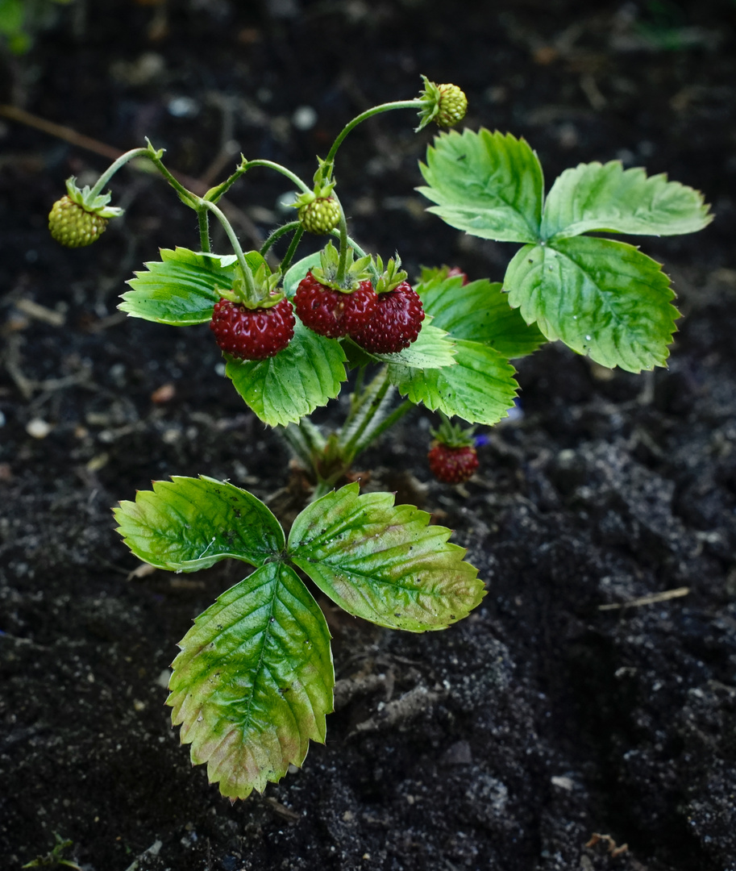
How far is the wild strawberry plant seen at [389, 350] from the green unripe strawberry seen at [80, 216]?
Close to 5.4 cm.
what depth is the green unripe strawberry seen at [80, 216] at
Looks like 20.6 cm.
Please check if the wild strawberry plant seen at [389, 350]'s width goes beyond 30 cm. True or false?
false
